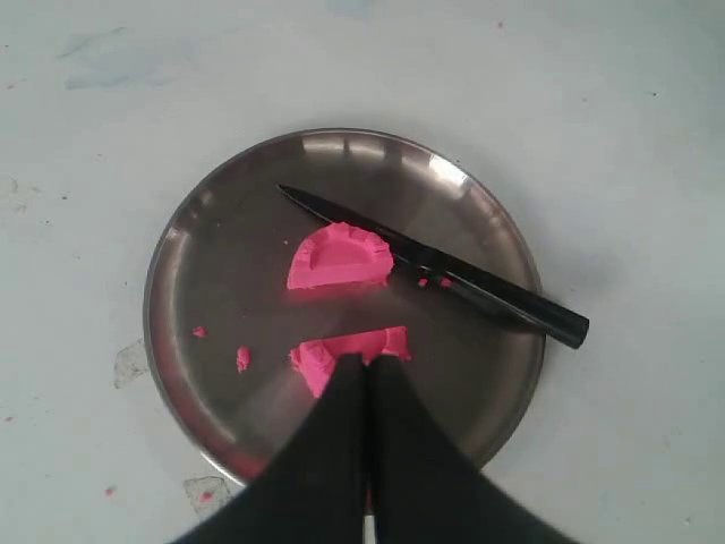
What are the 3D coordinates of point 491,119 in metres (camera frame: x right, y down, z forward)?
(0.107, -0.105, 0.462)

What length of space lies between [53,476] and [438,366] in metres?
0.233

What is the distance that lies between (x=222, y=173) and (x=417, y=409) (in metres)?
0.328

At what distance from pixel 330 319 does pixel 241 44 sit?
9.70 inches

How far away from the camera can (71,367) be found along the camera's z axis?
34.0 cm

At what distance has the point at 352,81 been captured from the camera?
461 millimetres

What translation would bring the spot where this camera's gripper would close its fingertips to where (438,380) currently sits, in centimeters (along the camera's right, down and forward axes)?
(4.8, 5.5, 24.2)

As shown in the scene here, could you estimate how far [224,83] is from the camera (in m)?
0.444

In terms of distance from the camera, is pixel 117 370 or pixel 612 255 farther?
pixel 612 255

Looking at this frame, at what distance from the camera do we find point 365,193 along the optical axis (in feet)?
1.356

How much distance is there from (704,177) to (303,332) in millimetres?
351

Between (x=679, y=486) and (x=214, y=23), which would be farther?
(x=214, y=23)

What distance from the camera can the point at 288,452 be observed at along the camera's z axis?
7.9cm

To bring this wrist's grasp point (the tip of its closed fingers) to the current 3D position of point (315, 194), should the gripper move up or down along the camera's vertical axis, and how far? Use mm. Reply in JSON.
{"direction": "up", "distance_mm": 70}

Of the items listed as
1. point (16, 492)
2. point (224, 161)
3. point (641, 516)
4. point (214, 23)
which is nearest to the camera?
point (16, 492)

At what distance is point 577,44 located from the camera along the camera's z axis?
0.510m

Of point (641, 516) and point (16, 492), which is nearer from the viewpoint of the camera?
point (16, 492)

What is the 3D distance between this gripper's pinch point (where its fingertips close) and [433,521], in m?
0.058

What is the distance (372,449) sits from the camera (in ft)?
0.299

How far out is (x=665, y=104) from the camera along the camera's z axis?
491 millimetres

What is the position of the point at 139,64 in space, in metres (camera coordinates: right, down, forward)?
(-0.174, -0.143, 0.441)

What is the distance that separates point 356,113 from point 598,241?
0.694 feet

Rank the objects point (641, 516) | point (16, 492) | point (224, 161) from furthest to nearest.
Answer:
point (224, 161), point (641, 516), point (16, 492)

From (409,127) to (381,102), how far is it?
0.032 meters

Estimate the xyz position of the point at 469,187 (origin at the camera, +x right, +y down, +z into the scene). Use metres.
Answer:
(0.080, -0.044, 0.414)

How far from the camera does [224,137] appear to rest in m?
0.422

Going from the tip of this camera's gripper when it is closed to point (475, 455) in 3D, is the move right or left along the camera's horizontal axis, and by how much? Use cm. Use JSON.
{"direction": "right", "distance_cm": 6.7}
